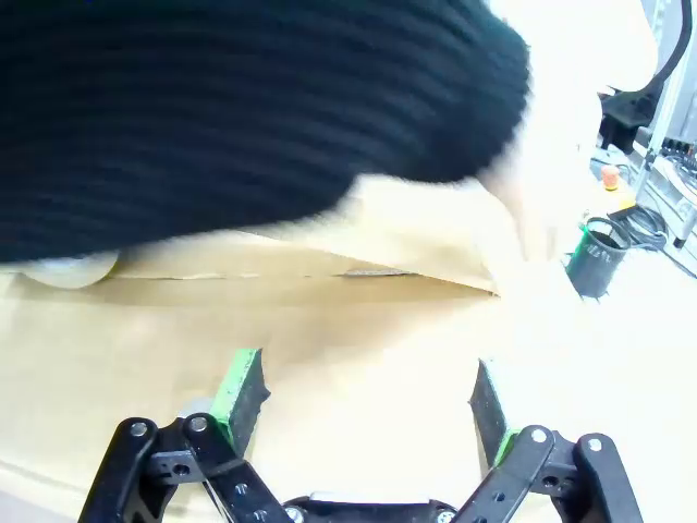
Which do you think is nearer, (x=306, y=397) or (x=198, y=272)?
(x=306, y=397)

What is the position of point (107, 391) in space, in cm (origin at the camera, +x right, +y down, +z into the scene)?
(-18.3, 9.4, 25.2)

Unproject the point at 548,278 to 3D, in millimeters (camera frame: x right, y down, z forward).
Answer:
(201, 11, 363)

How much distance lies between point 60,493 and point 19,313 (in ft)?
0.693

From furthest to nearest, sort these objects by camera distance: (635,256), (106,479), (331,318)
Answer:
(635,256) > (331,318) > (106,479)

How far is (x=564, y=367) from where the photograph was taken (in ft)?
0.930

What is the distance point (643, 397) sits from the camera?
396 millimetres

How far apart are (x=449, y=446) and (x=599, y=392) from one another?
13.9 centimetres

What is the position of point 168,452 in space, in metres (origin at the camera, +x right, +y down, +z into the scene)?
(-0.049, 0.050, 0.091)

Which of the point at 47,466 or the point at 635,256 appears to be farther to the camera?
the point at 635,256

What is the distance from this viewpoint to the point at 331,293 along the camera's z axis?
0.338 m

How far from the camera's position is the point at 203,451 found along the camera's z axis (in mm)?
92

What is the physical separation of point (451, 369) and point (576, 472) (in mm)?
198

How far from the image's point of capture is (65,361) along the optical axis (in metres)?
0.266

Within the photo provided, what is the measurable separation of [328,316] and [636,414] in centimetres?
40.7

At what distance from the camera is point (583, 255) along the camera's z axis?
519 mm

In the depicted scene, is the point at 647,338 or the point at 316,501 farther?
the point at 647,338

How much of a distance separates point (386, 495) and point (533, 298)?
0.743 ft

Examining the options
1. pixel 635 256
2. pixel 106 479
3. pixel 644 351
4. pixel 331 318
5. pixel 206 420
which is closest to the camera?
pixel 106 479

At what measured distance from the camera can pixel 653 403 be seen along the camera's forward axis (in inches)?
15.14

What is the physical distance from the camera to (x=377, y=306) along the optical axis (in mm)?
328

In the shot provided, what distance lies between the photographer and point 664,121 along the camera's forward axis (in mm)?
592

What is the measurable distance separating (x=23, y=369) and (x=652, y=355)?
0.754 m
